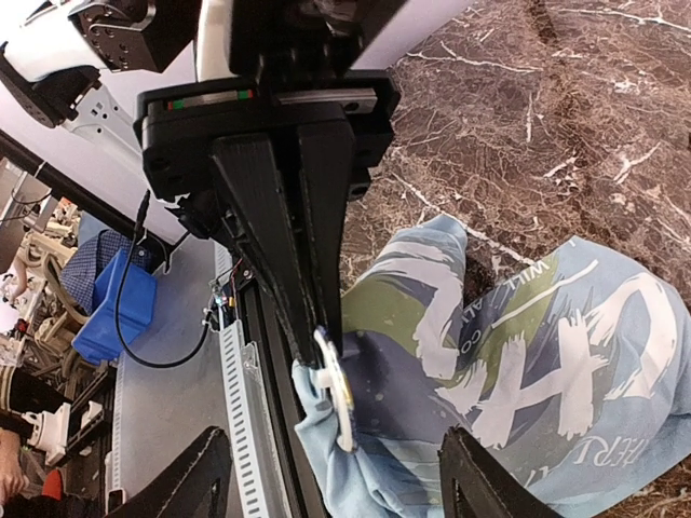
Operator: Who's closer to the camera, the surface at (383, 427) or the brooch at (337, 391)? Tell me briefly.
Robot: Looks like the brooch at (337, 391).
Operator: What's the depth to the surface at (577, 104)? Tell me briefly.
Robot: The camera is 12.8 inches from the surface at (577, 104).
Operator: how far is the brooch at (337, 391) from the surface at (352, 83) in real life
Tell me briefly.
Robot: Straight line: 4.4 inches.
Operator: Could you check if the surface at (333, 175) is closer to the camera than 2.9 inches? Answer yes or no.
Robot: no
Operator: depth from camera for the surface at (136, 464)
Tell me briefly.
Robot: Depth: 19.6 inches.
